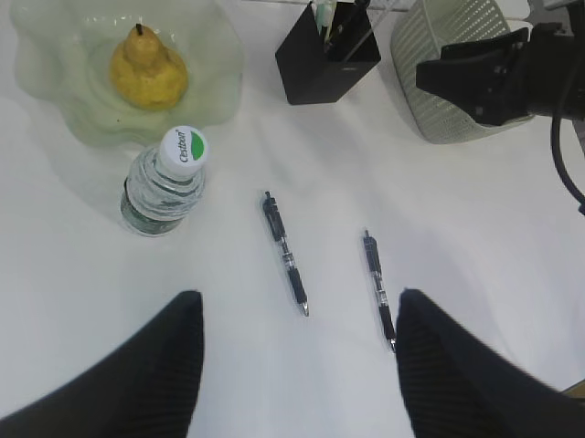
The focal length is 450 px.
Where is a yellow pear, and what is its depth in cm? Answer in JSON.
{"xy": [149, 75], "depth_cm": 43.6}
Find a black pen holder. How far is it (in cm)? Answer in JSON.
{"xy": [315, 77], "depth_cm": 51.0}
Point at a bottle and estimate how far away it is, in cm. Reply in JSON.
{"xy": [165, 182], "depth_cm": 32.7}
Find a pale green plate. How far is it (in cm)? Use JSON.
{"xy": [68, 36], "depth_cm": 46.2}
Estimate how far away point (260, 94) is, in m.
0.56
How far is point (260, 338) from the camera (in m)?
0.47
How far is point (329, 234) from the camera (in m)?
0.54
